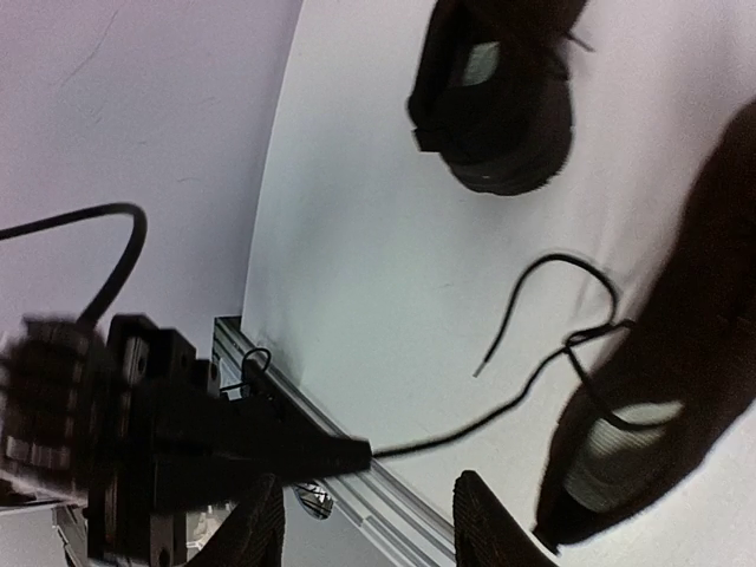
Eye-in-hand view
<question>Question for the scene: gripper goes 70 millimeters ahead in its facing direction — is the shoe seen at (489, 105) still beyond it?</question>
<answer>yes</answer>
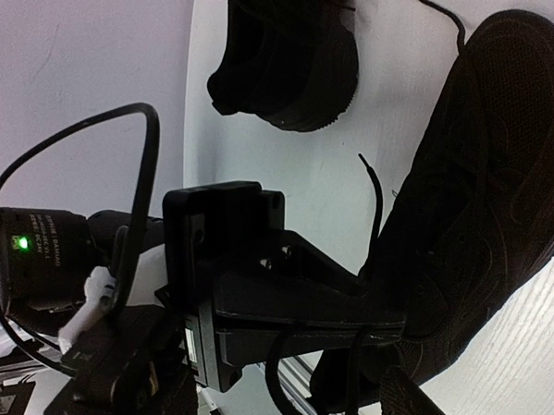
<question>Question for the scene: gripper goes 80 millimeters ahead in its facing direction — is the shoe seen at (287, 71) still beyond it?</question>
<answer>yes</answer>
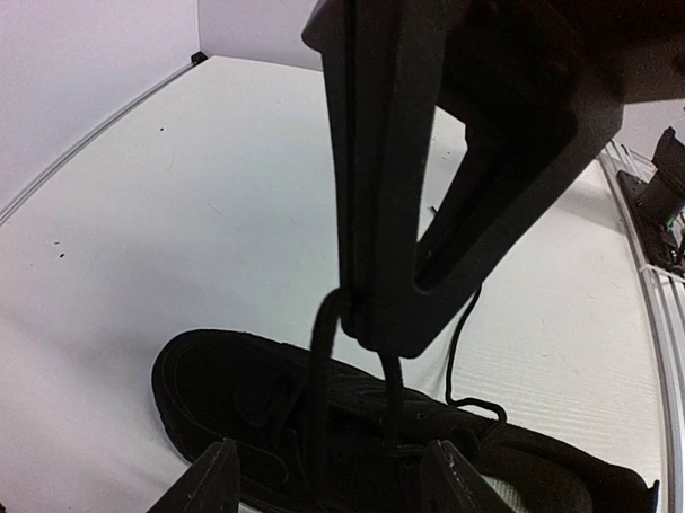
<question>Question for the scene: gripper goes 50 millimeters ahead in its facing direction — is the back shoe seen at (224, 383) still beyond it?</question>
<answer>yes</answer>
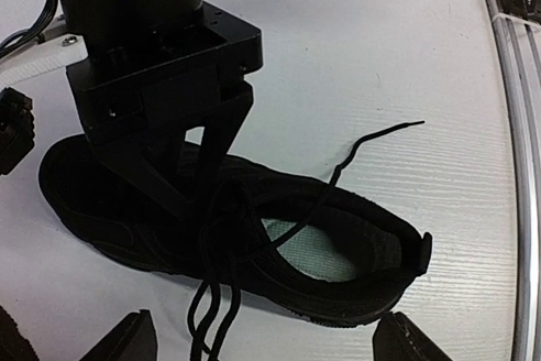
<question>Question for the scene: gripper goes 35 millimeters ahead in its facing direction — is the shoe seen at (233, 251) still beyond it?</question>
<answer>yes</answer>
